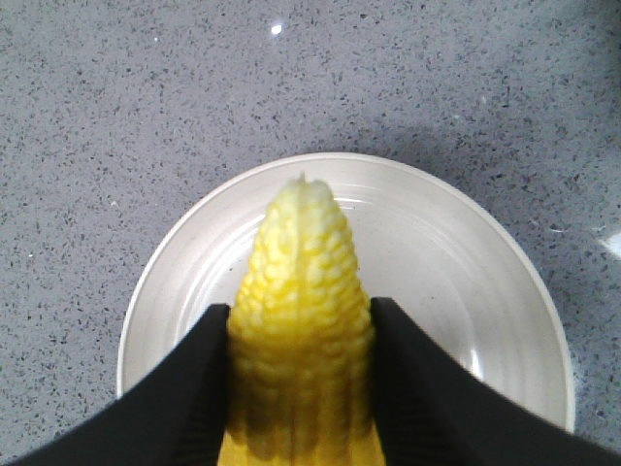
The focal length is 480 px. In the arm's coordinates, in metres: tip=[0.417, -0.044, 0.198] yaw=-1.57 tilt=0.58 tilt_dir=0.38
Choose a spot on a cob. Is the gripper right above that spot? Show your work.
Cob: at (301, 329)
Where the gripper would land: (298, 337)
Gap right in the picture ≈ 0.006 m
Gap up in the picture ≈ 0.004 m
Picture right, in the arm's axes = (cos(yaw), sin(yaw)) = (cos(-1.57), sin(-1.57)) = (0.001, -1.000)
Picture up, in the arm's axes = (-sin(yaw), cos(yaw)) = (1.000, 0.001)
Move = gap right · picture right + gap up · picture up = 0.006 · (0.001, -1.000) + 0.004 · (1.000, 0.001) = (0.004, -0.006) m
Goal = tip + move = (0.417, -0.044) + (0.004, -0.006) = (0.421, -0.050) m
Length of the move = √(0.004² + (-0.006)²) = 0.007 m
Lined up (within 0.02 m)? 0.007 < 0.02, so yes
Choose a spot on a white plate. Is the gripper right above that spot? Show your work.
White plate: at (434, 252)
Where the gripper would land: (298, 337)
Gap right in the picture ≈ 0.040 m
Gap up in the picture ≈ 0.030 m
Picture right, in the arm's axes = (cos(yaw), sin(yaw)) = (cos(-1.57), sin(-1.57)) = (0.001, -1.000)
Picture up, in the arm's axes = (-sin(yaw), cos(yaw)) = (1.000, 0.001)
Move = gap right · picture right + gap up · picture up = 0.040 · (0.001, -1.000) + 0.030 · (1.000, 0.001) = (0.030, -0.040) m
Goal = tip + move = (0.417, -0.044) + (0.030, -0.040) = (0.447, -0.084) m
Length of the move = √(0.030² + (-0.040)²) = 0.050 m
Lined up (within 0.02 m)? 0.050 ≥ 0.02, so no
